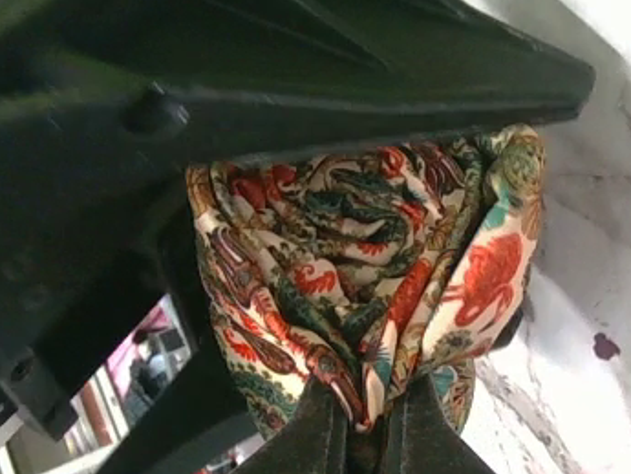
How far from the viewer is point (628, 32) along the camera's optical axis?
13.6 centimetres

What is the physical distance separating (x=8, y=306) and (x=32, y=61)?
4.7 cm

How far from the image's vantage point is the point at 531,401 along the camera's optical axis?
0.21m

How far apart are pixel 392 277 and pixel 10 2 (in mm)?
76

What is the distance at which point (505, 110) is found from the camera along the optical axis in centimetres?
12.5

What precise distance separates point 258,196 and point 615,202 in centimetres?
7.8

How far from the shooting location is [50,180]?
119 millimetres

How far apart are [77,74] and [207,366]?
0.321ft

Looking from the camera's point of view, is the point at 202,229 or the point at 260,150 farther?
the point at 202,229

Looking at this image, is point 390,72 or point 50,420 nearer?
point 390,72

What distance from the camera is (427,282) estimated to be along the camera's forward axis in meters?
0.12

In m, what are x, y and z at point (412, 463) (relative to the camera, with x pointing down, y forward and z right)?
(0.029, 0.088, 0.012)

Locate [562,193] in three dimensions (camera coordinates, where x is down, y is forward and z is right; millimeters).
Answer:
(-11, 170, 60)

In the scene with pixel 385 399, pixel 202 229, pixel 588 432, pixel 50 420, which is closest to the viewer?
pixel 385 399

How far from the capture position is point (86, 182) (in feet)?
0.39

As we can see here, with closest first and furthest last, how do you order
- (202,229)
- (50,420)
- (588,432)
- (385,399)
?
(385,399)
(202,229)
(50,420)
(588,432)

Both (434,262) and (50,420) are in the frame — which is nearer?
(434,262)

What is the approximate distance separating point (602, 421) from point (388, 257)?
3.65 inches

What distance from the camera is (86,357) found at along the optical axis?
0.18 m

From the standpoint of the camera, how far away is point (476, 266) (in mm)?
116

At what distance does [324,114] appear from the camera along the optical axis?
11.9 cm

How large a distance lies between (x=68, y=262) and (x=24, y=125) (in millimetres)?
44

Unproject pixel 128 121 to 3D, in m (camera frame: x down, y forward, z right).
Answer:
(-0.017, 0.115, -0.028)
